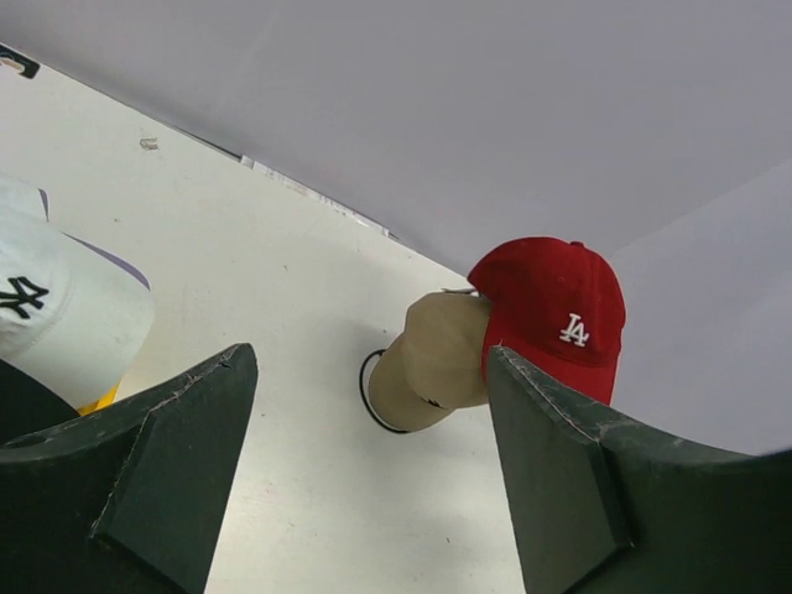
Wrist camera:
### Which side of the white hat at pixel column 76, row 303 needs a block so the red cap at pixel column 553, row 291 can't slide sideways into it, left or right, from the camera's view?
Right

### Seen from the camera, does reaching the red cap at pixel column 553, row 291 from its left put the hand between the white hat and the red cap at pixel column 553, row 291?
Yes

